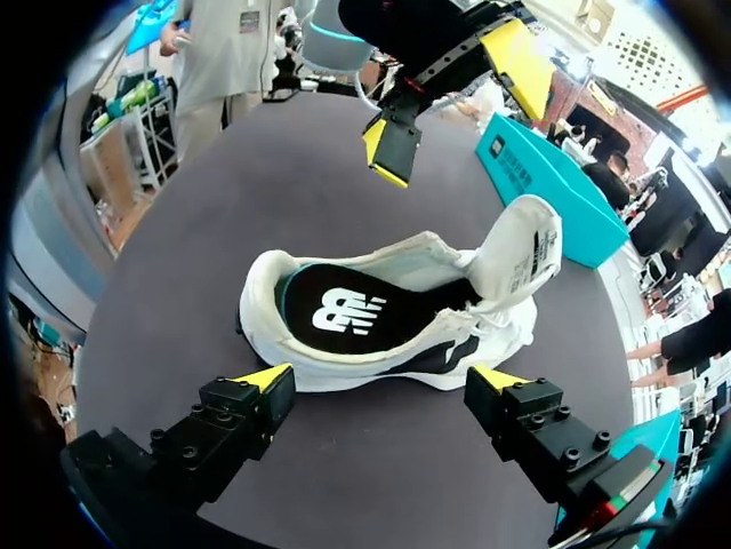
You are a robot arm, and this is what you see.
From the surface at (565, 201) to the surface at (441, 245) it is 12.2 inches.
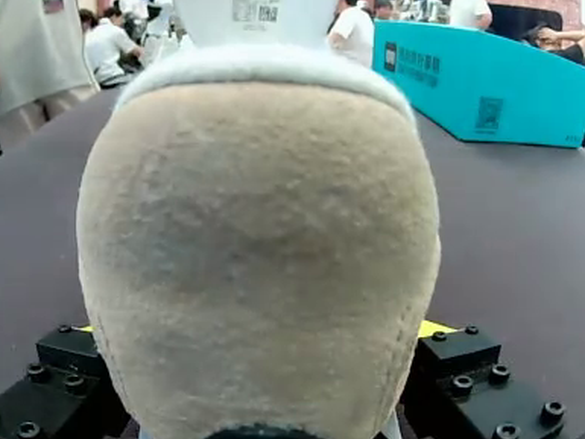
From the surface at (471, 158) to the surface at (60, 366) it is 14.8 inches.
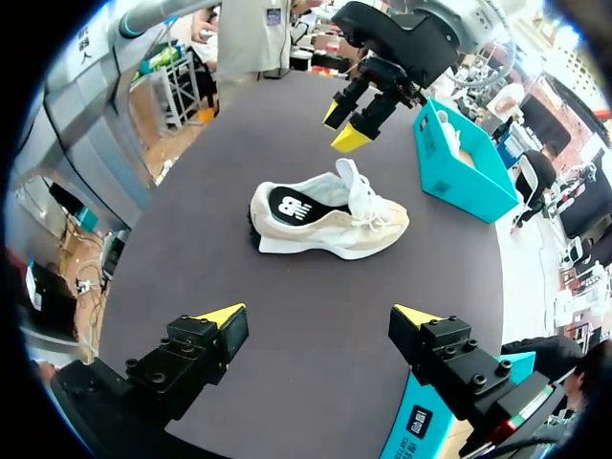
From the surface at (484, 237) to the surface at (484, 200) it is 4.5 inches.
